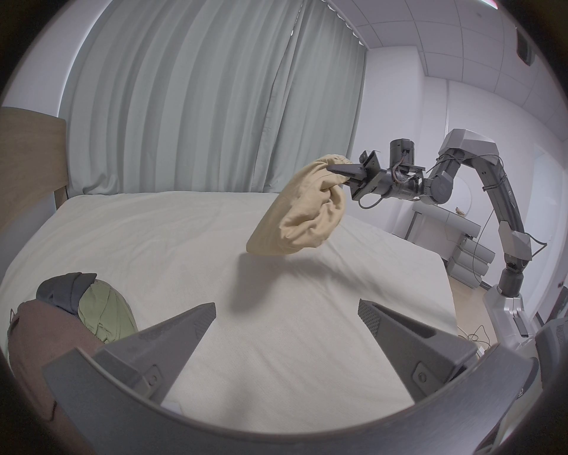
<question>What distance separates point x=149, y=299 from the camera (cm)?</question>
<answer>It's 21.1 centimeters away.</answer>
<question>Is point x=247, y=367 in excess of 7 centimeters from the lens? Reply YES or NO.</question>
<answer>YES</answer>
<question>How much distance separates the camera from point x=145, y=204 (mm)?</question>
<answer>It's about 587 millimeters away.</answer>
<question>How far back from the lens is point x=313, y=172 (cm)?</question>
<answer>I'd say 23.1 centimeters.</answer>
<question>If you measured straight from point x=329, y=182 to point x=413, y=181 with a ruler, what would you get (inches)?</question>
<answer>Somewhere around 8.4 inches.</answer>
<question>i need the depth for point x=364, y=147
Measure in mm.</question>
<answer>It's about 1722 millimeters away.</answer>
